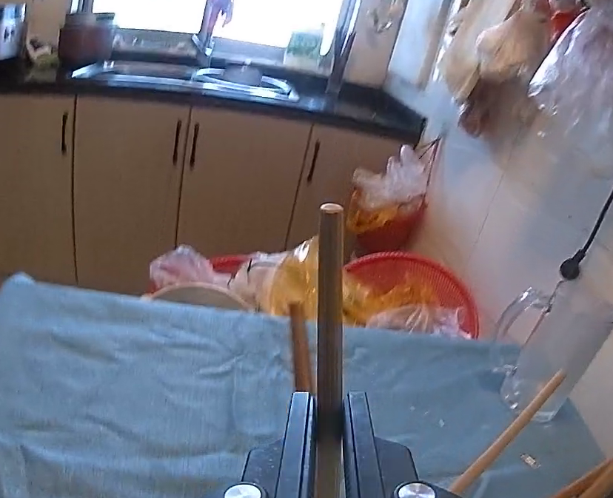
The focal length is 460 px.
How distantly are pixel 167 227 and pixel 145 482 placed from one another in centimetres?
121.6

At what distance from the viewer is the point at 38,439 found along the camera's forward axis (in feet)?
0.976

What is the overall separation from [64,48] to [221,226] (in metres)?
0.939

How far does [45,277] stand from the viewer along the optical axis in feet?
4.855

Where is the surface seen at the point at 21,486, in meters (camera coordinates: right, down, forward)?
(-0.217, 0.170, 0.256)

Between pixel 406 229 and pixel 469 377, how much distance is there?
2.679 feet

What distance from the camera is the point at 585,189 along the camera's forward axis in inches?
25.76

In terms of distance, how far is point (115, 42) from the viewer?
1.633 metres

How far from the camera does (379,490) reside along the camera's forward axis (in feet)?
0.245

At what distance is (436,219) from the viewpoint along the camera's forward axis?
3.926ft

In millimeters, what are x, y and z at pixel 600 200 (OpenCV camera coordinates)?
(468, -88, 617)

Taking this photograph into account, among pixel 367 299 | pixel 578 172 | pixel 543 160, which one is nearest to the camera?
pixel 578 172

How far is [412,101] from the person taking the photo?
147.6 centimetres

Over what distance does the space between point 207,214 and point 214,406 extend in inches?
43.49

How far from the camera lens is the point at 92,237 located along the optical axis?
142.7 centimetres

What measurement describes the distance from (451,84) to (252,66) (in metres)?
0.942

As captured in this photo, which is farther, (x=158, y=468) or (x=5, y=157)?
(x=5, y=157)

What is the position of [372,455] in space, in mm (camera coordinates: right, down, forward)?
(13, 43, 87)

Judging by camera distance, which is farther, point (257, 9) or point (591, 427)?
point (257, 9)

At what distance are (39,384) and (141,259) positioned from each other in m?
1.188

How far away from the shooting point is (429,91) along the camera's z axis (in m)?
1.353

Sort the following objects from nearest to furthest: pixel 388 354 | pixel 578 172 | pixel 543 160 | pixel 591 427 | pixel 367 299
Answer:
pixel 388 354 < pixel 591 427 < pixel 578 172 < pixel 543 160 < pixel 367 299

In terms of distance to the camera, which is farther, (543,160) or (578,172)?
(543,160)
